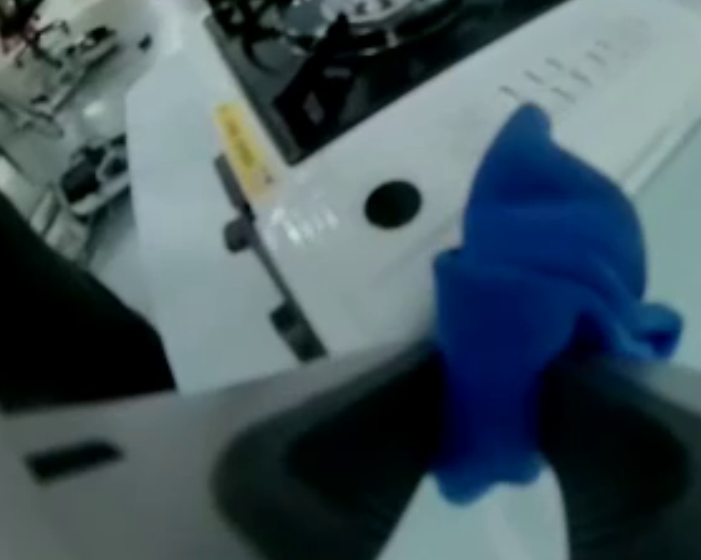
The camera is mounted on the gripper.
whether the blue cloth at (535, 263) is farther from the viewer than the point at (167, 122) No
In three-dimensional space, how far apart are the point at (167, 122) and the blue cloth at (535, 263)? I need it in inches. They're about 15.4 inches apart.
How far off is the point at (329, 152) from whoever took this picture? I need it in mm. About 160 millimeters.
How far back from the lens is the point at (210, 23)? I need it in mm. Depth: 262 millimeters.
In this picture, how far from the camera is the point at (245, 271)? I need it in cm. 25.7 centimeters or so.
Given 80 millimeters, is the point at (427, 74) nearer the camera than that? No
